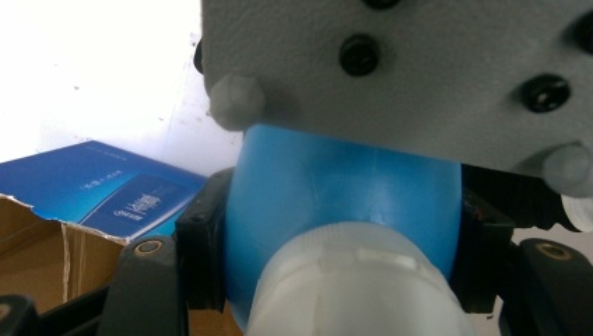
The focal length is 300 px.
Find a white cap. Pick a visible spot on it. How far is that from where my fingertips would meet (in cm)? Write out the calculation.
Where the fingertips would meet: at (322, 188), depth ≈ 11.4 cm
White cap: at (353, 283), depth ≈ 5.0 cm
Ahead = object depth - fingertip depth = 5.0 - 11.4 = -6.4 cm
Right of the fingertips ≈ 0.0 cm
Down from the fingertips ≈ 1.1 cm
Total distance = √(ahead² + right² + down²) = √((-6.4)² + 0.0² + 1.1²) = 6.5 cm
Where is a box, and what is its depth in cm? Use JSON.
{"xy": [91, 196], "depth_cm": 25.6}
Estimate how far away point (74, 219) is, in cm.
22.3
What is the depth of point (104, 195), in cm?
26.4
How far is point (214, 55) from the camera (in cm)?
4.5
